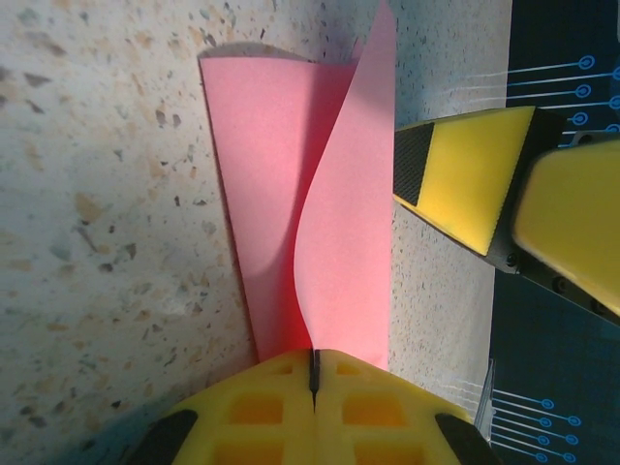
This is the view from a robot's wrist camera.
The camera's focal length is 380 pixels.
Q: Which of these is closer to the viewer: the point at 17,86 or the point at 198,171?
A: Going with the point at 17,86.
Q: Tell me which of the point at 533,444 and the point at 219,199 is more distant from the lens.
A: The point at 533,444 sits farther back.
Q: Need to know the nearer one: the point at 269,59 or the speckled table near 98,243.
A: The speckled table near 98,243.
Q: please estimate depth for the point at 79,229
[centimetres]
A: 5.4 cm.
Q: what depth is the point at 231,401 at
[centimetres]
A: Roughly 6.7 cm from the viewpoint.
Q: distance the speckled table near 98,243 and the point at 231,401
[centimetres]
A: 3.6 cm
